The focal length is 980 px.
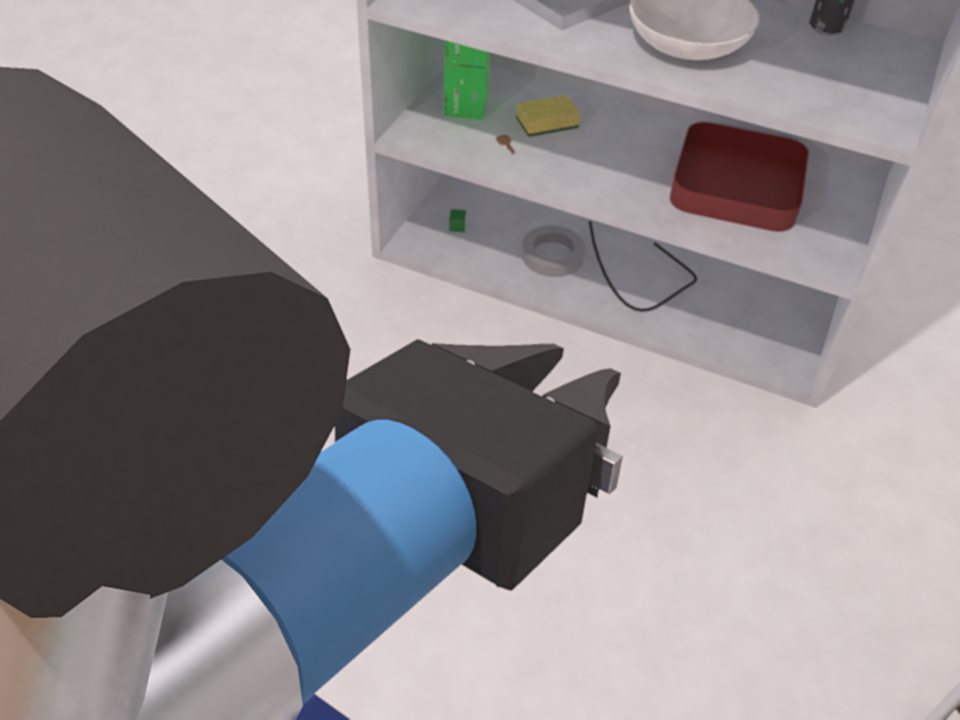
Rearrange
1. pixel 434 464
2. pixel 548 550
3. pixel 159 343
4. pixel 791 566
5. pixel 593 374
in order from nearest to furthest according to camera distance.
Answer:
1. pixel 159 343
2. pixel 434 464
3. pixel 548 550
4. pixel 593 374
5. pixel 791 566

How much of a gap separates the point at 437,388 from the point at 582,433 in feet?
0.167

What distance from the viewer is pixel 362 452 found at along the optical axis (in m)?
0.288

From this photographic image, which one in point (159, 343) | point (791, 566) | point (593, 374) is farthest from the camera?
point (791, 566)

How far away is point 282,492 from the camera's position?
211 millimetres

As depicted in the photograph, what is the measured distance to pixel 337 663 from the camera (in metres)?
0.260

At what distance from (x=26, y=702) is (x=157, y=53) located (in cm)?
231.2

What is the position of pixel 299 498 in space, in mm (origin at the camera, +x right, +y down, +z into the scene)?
(-49, 38, 268)

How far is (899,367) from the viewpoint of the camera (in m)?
1.675

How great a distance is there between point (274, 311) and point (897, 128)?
4.219 feet

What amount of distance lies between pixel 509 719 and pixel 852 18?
1122mm

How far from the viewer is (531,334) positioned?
5.568 feet

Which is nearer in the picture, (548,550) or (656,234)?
(548,550)

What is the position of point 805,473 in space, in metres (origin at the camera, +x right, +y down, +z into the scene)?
(0.503, 0.175, 1.517)

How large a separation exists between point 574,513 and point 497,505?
0.045 m

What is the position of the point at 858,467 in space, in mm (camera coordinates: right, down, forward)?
(590, 167, 1528)

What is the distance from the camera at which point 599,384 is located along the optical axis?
0.361 m

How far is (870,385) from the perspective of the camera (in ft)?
5.395

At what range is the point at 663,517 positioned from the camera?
1454 millimetres

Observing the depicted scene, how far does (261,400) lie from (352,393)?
5.28 inches

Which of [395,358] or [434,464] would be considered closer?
[434,464]

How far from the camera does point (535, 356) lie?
0.378m
